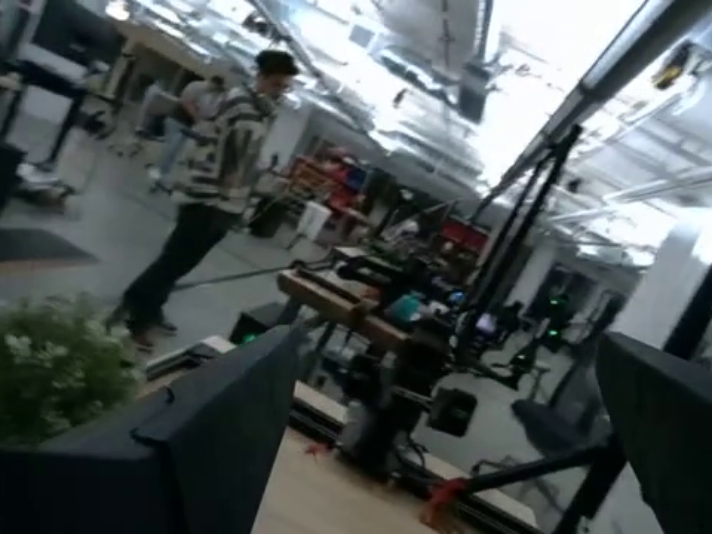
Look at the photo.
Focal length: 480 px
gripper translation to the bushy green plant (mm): left 289, down 132, forward 206
